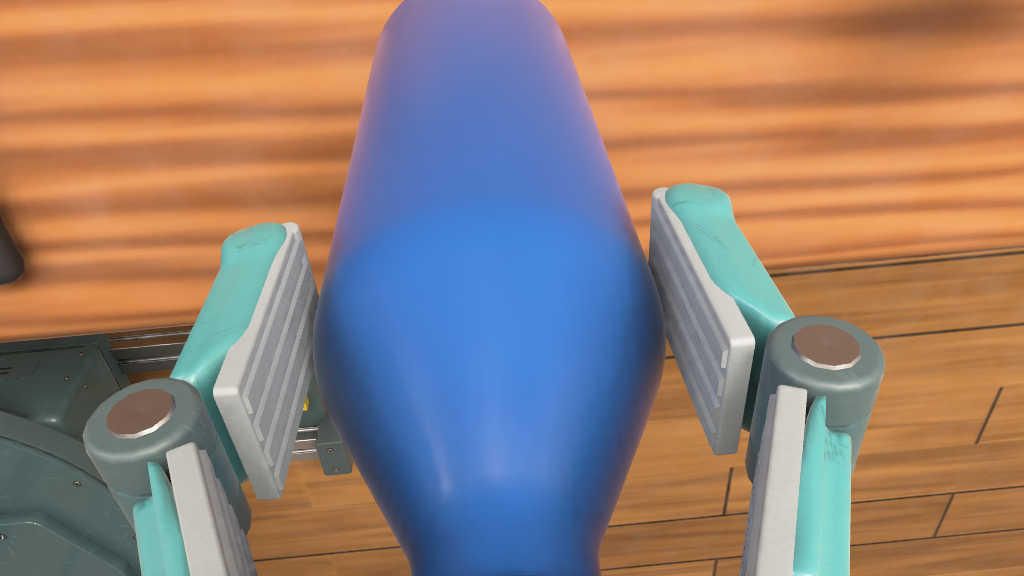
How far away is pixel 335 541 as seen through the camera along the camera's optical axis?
50.79 inches

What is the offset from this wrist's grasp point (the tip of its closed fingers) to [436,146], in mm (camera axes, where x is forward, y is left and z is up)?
(4, 9, 27)

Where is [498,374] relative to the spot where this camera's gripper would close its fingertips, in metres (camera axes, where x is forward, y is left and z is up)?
(-0.030, -0.003, -0.012)

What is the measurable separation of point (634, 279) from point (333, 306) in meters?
0.050

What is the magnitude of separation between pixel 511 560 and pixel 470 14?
0.152m

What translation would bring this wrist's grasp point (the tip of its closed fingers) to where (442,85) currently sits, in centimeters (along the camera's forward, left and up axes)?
(2.7, 1.0, 4.4)

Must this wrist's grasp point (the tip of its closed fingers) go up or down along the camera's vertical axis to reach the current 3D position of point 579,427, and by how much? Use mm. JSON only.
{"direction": "down", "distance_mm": 19}

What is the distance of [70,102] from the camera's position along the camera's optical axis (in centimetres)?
34.7

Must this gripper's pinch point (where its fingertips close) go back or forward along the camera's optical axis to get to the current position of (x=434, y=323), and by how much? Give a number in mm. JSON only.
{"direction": "back", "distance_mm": 25}

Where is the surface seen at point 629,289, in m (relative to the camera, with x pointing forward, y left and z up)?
(0.124, -0.019, 0.000)

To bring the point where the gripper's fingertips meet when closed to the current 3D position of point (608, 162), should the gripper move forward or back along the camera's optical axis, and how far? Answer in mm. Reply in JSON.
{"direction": "forward", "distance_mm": 30}

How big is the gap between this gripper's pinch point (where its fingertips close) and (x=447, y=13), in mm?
101

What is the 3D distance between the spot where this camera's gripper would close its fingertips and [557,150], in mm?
31

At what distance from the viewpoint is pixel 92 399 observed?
88.0cm

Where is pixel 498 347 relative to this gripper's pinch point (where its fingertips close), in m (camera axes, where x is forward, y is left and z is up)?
(-0.028, -0.003, -0.008)

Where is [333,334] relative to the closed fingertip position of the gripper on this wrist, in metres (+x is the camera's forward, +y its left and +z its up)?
(-0.013, 0.024, -0.007)

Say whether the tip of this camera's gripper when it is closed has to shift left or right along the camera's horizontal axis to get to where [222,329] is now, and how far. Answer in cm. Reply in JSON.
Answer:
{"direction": "left", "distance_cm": 3.8}

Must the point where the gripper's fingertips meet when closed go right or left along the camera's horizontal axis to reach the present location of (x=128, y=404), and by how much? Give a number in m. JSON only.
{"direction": "left", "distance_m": 0.045}

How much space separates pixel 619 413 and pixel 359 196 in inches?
2.56

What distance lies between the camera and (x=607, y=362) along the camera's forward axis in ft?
0.377
